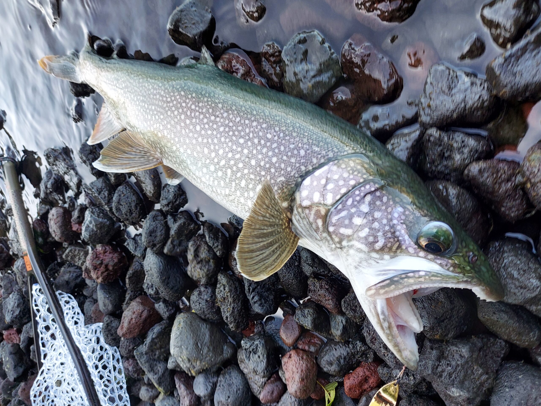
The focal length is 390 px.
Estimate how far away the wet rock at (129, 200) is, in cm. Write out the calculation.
Edges: (115, 190), (140, 220)
True size ≈ 5.8 cm
Apparent size = √((140 − 115)² + (220 − 190)²) = 39 px
Depth = focal length × true size ÷ apparent size = 390 × 5.8 ÷ 39 = 58.0 cm
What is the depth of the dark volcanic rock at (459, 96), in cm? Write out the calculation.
Edges: (419, 102), (500, 101)
True size ≈ 6.0 cm
Apparent size = √((500 − 419)² + (102 − 101)²) = 81 px
Depth = focal length × true size ÷ apparent size = 390 × 6.0 ÷ 81 = 28.9 cm
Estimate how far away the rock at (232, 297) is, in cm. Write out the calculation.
Edges: (228, 272), (236, 331)
True size ≈ 7.2 cm
Apparent size = √((236 − 228)² + (331 − 272)²) = 60 px
Depth = focal length × true size ÷ apparent size = 390 × 7.2 ÷ 60 = 46.8 cm
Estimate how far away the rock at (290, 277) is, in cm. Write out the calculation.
Edges: (291, 255), (305, 296)
True size ≈ 4.4 cm
Apparent size = √((305 − 291)² + (296 − 255)²) = 43 px
Depth = focal length × true size ÷ apparent size = 390 × 4.4 ÷ 43 = 39.9 cm
